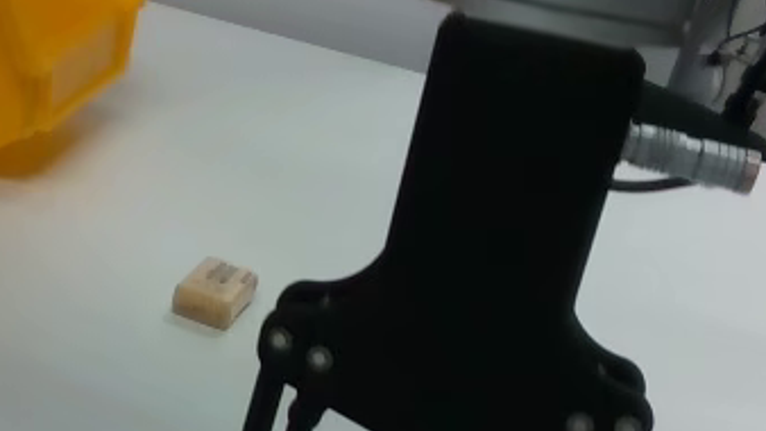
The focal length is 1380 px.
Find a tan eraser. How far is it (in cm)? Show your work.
Location: (214, 293)
Edges: (181, 281), (247, 305)
Apparent size = sqrt((247 - 181)**2 + (305 - 281)**2) = 70 px
Physical size ~ 2.6 cm
Distance from the camera = focal length * physical size / apparent size = 1380 * 2.6 / 70 = 51.3 cm
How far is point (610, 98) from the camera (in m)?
0.253
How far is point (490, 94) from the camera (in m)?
0.257
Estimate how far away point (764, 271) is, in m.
0.651
